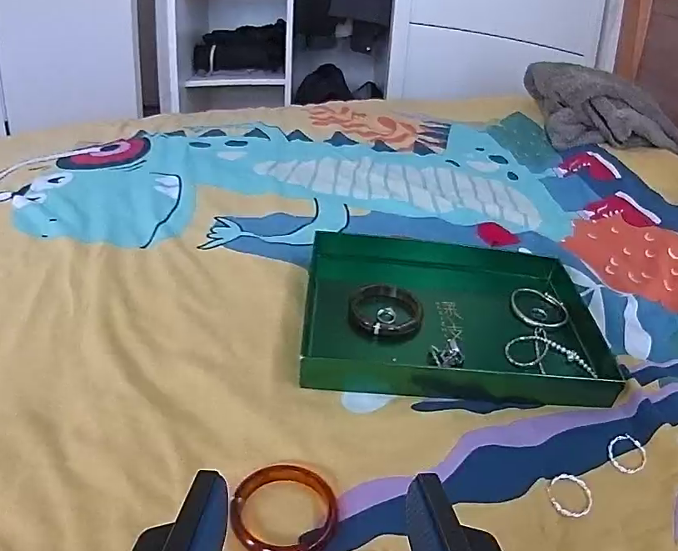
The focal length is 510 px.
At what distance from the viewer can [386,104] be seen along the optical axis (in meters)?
1.32

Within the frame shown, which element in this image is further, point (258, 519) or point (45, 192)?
point (45, 192)

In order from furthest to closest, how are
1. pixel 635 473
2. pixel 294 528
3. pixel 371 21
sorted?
1. pixel 371 21
2. pixel 635 473
3. pixel 294 528

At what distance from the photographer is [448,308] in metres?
0.54

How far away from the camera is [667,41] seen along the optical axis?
1.11 m

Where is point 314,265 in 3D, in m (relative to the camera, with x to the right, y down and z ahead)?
(-0.025, -0.011, 0.538)

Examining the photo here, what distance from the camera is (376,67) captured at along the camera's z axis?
182.5cm

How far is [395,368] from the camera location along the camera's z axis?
41.2 cm

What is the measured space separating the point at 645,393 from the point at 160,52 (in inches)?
69.77

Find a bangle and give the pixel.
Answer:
(386, 309)

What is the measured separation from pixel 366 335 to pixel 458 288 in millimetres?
143

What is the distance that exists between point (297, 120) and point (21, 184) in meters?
0.60

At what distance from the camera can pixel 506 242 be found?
2.141ft

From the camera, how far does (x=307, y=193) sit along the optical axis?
75.1 centimetres

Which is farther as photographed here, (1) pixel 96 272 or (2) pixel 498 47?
(2) pixel 498 47

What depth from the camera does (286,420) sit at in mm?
394

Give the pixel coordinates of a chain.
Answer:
[543, 353]

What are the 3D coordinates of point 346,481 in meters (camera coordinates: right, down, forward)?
(0.006, 0.149, 0.352)

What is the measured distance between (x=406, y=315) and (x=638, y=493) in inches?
11.12

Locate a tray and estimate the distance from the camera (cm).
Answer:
(460, 378), 41.7 cm
